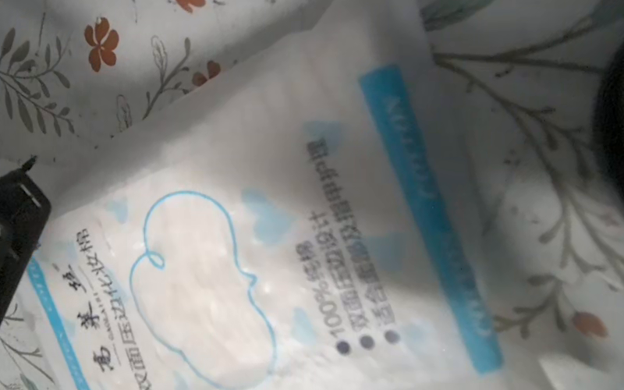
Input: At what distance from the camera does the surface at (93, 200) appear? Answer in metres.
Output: 0.139
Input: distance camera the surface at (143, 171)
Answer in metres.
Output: 0.130
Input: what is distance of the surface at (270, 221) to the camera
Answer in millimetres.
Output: 123
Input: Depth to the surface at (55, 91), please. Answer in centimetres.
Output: 18.0
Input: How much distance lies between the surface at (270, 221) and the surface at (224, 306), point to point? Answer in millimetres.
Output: 26
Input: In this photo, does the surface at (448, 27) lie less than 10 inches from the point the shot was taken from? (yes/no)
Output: yes
